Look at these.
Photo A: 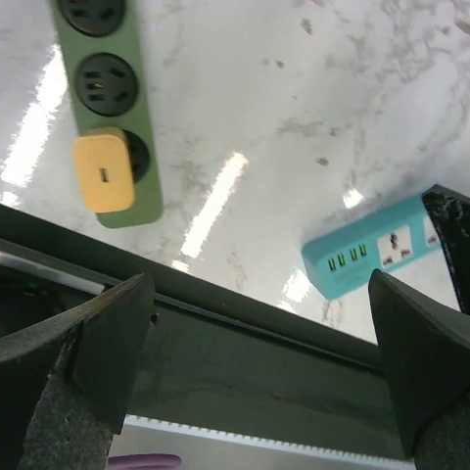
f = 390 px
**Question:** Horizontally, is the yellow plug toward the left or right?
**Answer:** Left.

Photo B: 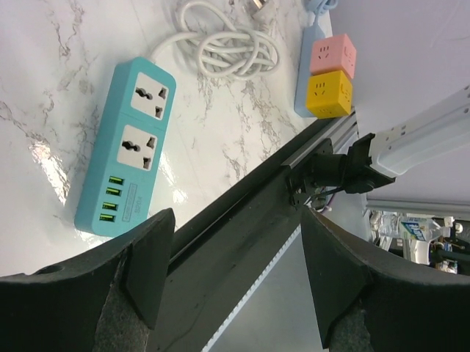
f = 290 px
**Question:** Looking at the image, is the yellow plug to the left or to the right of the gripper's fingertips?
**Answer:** Right.

